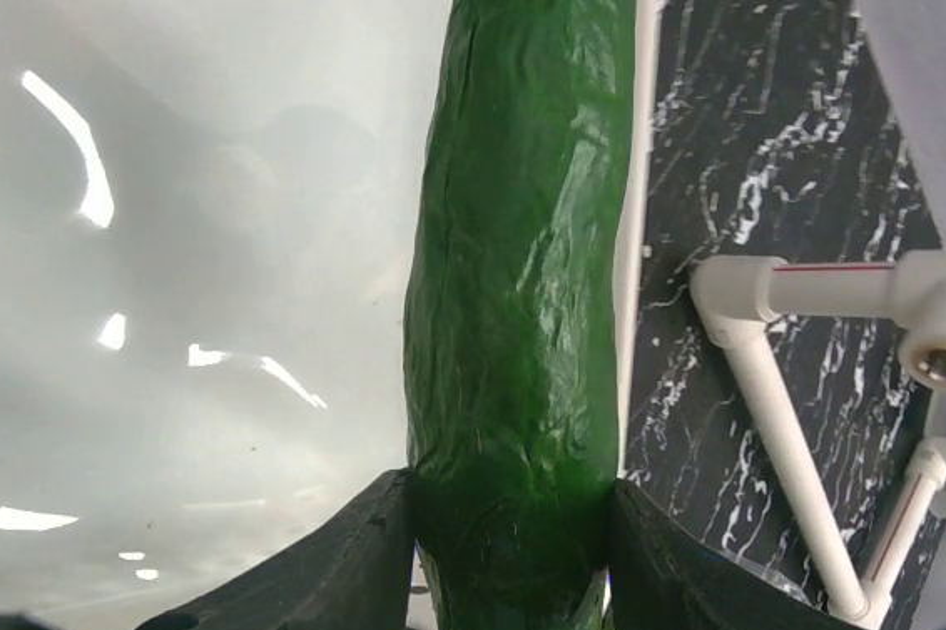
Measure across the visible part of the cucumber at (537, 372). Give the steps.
Physical span ≈ 3.7 cm
Endpoints: (404, 367), (613, 375)
Span in pixels = √((613 - 404)² + (375 - 367)²) = 209 px
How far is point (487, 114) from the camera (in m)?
0.11
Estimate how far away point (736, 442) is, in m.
0.46
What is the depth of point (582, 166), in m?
0.11
